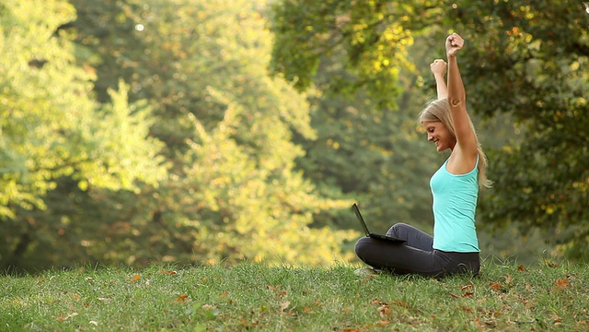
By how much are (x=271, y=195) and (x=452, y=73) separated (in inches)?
1456

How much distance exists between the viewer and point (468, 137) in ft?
35.0

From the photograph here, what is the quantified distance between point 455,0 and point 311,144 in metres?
36.5

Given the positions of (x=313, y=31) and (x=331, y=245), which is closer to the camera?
(x=313, y=31)

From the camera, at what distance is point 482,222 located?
2427 centimetres

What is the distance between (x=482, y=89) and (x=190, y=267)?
10333 mm

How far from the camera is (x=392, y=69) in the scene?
2718 centimetres

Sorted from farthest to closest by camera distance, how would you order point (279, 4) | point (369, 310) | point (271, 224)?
point (271, 224), point (279, 4), point (369, 310)

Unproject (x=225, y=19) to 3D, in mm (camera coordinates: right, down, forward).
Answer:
(-2230, -4682, 49277)

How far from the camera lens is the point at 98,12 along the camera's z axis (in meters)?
51.3

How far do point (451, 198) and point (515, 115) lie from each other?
42.2 ft

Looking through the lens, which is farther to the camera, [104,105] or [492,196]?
[104,105]

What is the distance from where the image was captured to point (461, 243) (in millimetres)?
11006

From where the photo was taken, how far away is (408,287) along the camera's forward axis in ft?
35.1

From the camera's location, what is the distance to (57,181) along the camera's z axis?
4647 cm

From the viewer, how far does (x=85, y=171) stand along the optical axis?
124 feet

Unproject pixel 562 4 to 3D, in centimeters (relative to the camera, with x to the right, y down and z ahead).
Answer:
(361, -217, 2067)

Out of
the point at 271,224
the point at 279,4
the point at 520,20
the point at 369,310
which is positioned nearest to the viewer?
the point at 369,310

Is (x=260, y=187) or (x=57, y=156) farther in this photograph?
(x=260, y=187)

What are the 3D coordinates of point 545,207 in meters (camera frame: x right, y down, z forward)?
(3.78, 0.62, 23.12)

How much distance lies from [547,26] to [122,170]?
18.3 meters

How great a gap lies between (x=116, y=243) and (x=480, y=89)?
24.4 meters

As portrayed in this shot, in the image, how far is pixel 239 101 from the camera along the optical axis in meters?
48.5
